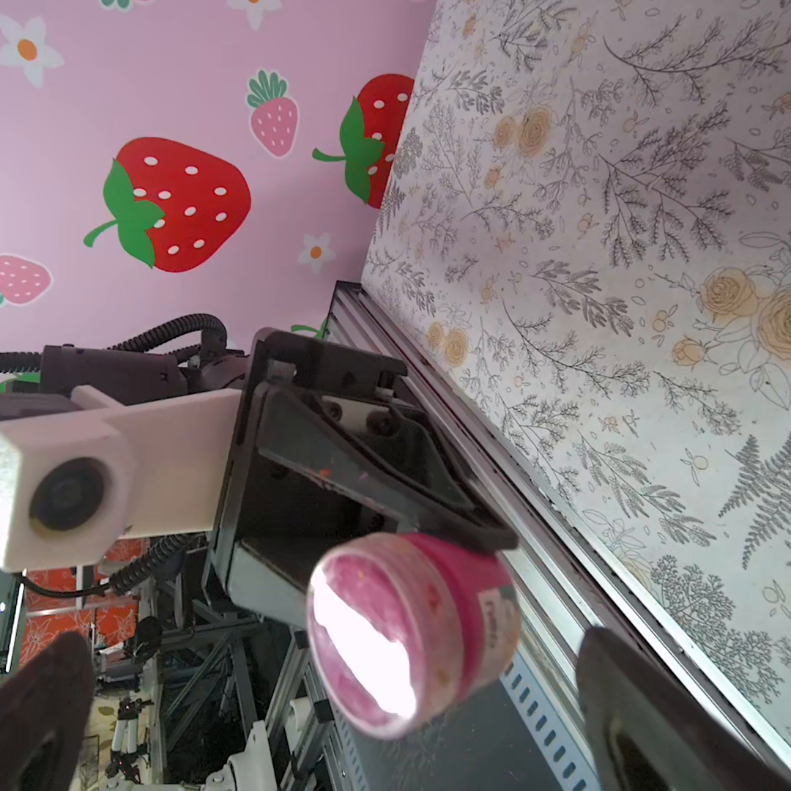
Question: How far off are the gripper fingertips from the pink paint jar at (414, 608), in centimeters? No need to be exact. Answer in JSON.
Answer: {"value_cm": 2}

